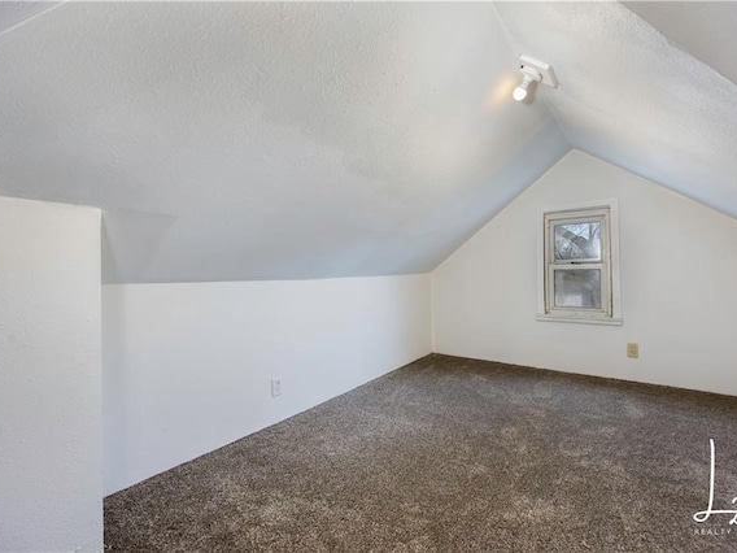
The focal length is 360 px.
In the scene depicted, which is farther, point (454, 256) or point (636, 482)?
point (454, 256)

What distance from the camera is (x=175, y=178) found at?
1248mm

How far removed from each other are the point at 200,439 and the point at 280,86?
174cm

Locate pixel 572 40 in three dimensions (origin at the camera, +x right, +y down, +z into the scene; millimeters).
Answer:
(671, -773, 1165)

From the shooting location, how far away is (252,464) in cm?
180

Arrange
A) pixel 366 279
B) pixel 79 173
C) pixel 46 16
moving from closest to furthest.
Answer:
1. pixel 46 16
2. pixel 79 173
3. pixel 366 279

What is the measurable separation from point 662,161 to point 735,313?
1408 millimetres

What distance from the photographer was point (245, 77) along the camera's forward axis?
1041 millimetres

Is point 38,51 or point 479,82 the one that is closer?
point 38,51

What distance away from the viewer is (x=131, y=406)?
5.37 feet

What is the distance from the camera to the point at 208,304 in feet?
6.36

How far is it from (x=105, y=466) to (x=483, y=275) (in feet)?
10.3

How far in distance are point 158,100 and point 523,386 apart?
2.92 metres

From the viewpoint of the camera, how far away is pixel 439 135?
1788 mm

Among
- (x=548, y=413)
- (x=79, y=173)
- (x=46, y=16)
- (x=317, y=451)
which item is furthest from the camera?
(x=548, y=413)

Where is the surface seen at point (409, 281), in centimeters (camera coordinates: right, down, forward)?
(41, 4, 361)

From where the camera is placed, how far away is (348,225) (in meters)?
2.11

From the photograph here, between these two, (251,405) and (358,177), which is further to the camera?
(251,405)

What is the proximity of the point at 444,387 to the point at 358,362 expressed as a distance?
0.72 metres

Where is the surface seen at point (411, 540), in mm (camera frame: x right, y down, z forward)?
(154, 925, 1261)

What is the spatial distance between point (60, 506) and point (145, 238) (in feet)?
3.06

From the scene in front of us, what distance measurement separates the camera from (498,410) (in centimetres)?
239

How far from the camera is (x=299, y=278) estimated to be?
7.98ft
